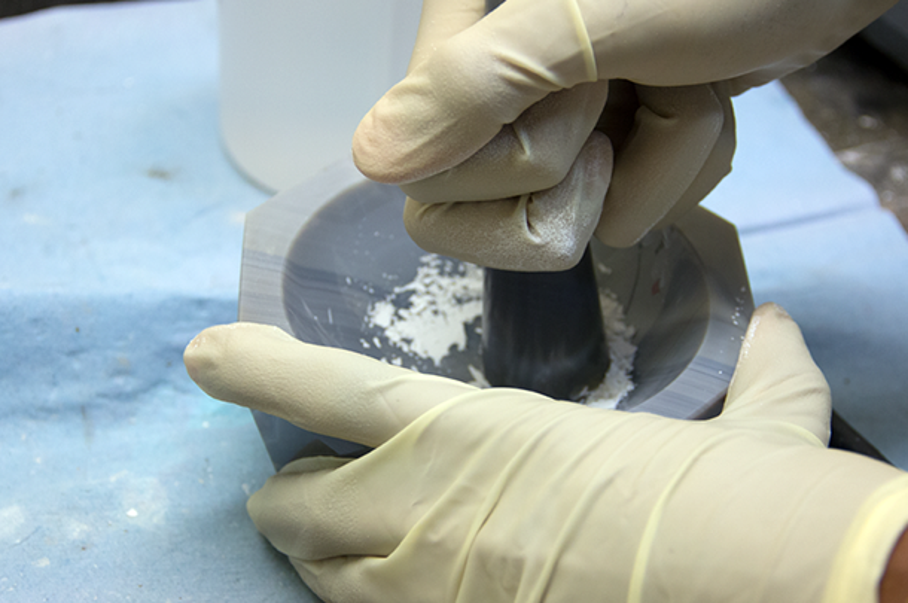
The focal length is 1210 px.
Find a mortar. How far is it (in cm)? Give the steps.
Pixel: (374, 255)
Opposite edges: (244, 273), (745, 322)
Size in pixels = sqrt((745 - 244)**2 + (322 - 273)**2) = 503 px
True size ~ 12.5 cm
Distance = focal length * true size / size in pixels = 1210 * 12.5 / 503 = 30.1 cm
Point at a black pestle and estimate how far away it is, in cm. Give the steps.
Pixel: (544, 331)
Opposite edges: (511, 271), (578, 398)
Size in pixels = sqrt((578 - 511)**2 + (398 - 271)**2) = 144 px
True size ~ 3.5 cm
Distance = focal length * true size / size in pixels = 1210 * 3.5 / 144 = 29.4 cm
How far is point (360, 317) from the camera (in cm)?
31.2
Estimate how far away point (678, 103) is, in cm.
26.8
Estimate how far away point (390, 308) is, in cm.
31.8
